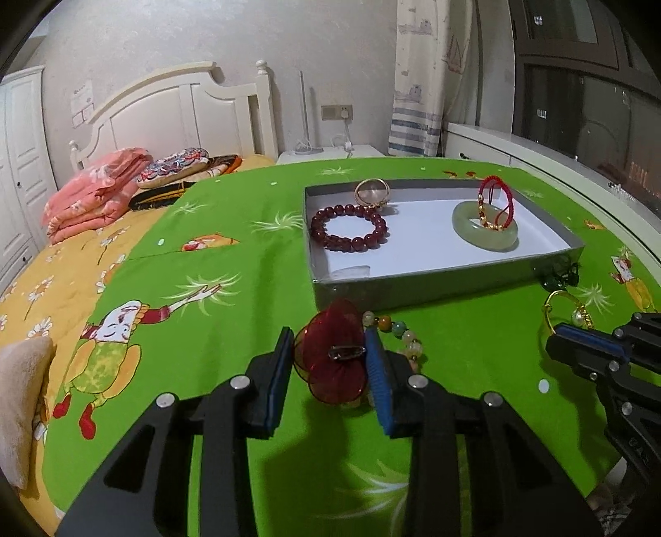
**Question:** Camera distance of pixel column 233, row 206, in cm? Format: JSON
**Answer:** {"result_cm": 34}

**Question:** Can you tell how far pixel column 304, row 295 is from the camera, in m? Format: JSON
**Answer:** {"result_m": 0.19}

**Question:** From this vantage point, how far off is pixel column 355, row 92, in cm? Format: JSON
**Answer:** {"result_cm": 116}

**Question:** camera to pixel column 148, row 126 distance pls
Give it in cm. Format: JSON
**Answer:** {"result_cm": 105}

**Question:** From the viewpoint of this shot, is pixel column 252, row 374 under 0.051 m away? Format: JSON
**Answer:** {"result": false}

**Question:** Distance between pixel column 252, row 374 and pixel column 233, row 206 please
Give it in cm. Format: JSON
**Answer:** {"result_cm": 30}

